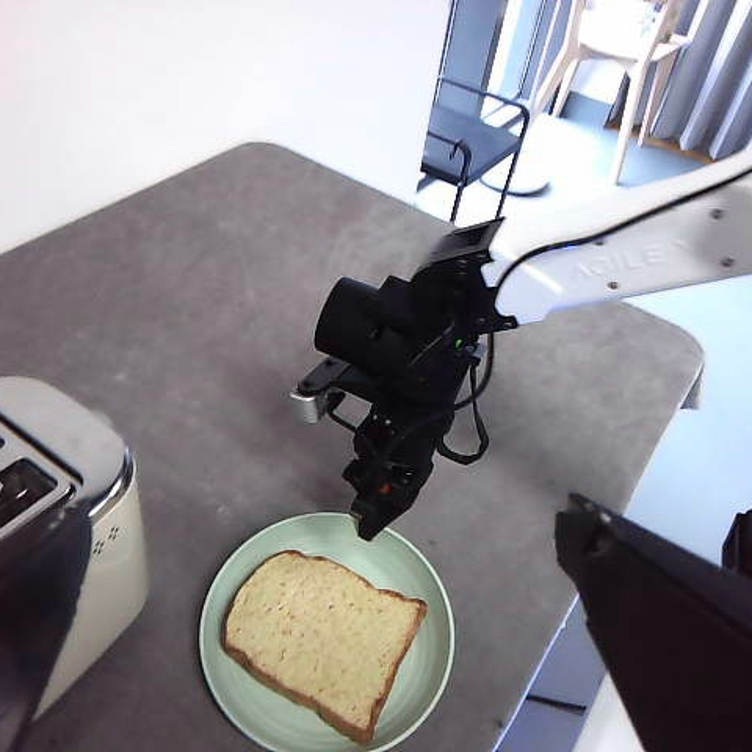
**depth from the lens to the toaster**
approx. 47 centimetres

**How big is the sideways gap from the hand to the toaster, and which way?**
left 20 centimetres

